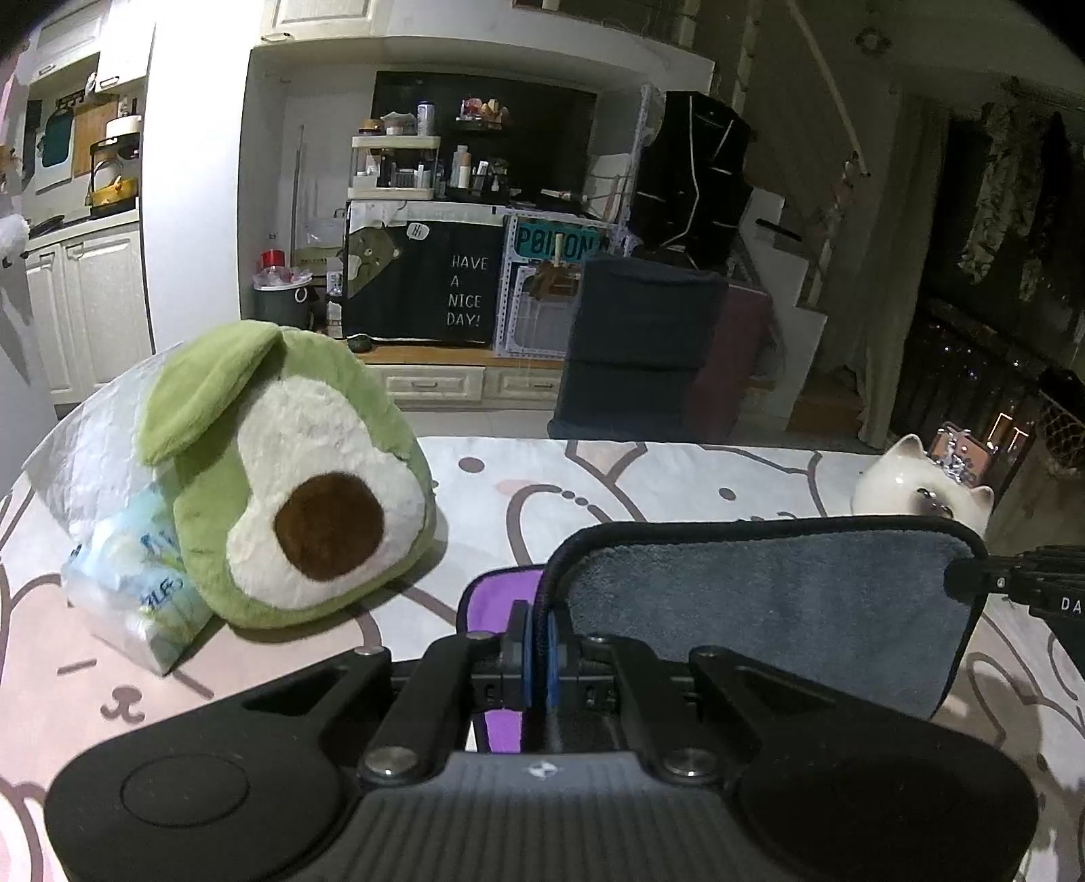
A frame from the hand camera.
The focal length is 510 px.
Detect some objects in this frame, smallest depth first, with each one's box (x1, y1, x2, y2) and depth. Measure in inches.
- tissue pack: [61, 484, 212, 675], 8.3 in
- green avocado plush: [136, 321, 435, 628], 10.4 in
- purple cloth: [465, 567, 543, 753], 13.4 in
- white cat figurine: [851, 434, 994, 537], 17.1 in
- dark gray chair: [548, 256, 772, 443], 45.7 in
- black letter board: [342, 220, 503, 346], 70.8 in
- white cabinet: [368, 365, 485, 404], 78.8 in
- white cabinet: [485, 366, 561, 403], 80.7 in
- beige curtain: [849, 96, 949, 448], 87.9 in

